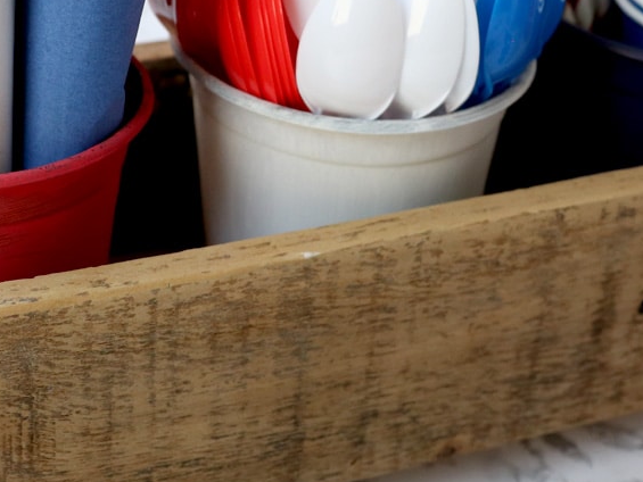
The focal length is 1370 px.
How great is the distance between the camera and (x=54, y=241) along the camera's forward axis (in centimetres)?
47

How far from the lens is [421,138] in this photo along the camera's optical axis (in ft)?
1.63

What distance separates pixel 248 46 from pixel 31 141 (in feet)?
0.28

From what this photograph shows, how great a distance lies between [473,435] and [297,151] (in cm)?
13

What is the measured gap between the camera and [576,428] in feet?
1.94

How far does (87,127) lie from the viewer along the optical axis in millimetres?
463

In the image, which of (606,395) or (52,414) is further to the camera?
(606,395)

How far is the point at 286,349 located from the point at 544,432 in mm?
136

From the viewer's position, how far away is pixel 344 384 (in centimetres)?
50

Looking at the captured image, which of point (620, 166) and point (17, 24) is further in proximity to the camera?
point (620, 166)

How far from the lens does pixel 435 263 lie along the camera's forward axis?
0.49 m

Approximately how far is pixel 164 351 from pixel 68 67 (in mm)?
99

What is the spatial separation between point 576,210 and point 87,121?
182 mm

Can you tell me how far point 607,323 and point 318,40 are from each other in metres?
0.17

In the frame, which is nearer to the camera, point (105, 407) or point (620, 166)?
point (105, 407)

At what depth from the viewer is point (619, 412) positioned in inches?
22.5

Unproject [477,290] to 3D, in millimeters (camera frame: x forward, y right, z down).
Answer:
(505, 57, 18)

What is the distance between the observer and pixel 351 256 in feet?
1.55

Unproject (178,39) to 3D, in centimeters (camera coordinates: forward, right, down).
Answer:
(52, -5, -8)

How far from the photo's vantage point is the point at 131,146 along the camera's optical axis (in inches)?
23.3

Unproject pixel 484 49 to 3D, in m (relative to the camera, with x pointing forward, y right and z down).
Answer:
(0.49, 0.06, -0.07)
